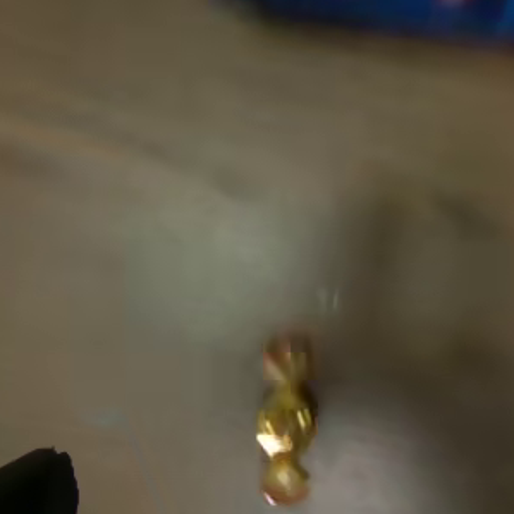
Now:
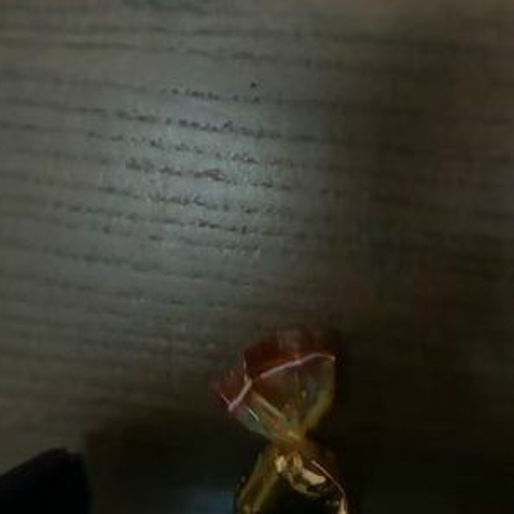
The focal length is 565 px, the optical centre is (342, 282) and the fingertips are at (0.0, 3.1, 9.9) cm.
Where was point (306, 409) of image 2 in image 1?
[293, 367]
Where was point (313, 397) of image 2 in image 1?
[296, 360]
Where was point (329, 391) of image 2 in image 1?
[304, 355]
